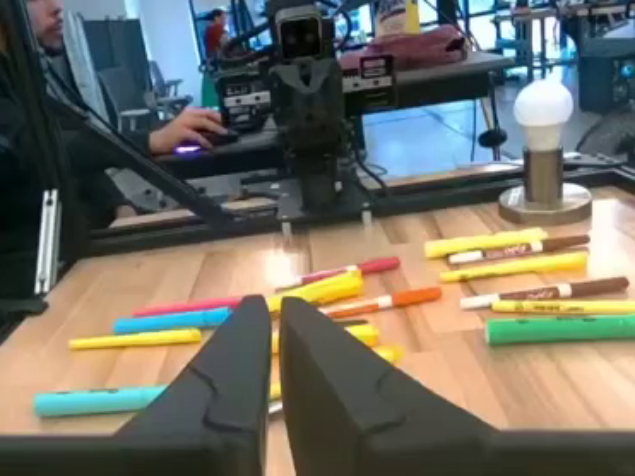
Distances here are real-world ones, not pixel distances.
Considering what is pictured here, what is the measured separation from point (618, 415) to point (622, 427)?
0.44 inches

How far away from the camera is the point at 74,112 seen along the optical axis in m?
0.70

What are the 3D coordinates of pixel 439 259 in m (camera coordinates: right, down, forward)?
(0.124, 0.022, 0.621)

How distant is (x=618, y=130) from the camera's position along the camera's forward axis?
3030 millimetres

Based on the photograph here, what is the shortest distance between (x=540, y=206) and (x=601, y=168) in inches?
6.07

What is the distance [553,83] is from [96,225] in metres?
0.65

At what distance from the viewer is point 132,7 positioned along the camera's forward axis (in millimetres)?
4639

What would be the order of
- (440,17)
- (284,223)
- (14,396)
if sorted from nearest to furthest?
(14,396) → (284,223) → (440,17)

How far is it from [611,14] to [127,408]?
4925mm

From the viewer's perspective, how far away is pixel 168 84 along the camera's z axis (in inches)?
188.47

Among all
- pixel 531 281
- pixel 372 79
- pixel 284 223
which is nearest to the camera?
pixel 531 281

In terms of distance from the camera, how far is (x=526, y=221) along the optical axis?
68.2 cm

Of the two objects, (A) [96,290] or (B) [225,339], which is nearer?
(B) [225,339]

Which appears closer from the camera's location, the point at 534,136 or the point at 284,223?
the point at 534,136

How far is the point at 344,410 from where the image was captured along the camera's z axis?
0.07m

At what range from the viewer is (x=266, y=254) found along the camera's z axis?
2.283 feet

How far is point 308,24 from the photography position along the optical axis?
0.57 meters

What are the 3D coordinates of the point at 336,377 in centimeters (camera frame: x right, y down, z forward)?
(0.2, 1.8, 7.5)

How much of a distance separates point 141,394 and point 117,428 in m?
0.03

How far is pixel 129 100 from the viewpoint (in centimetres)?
424.2

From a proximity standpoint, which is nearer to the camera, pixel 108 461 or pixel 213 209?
pixel 108 461

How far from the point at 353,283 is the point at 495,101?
36.80 inches

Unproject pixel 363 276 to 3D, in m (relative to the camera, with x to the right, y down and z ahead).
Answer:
(0.045, 0.040, 0.606)
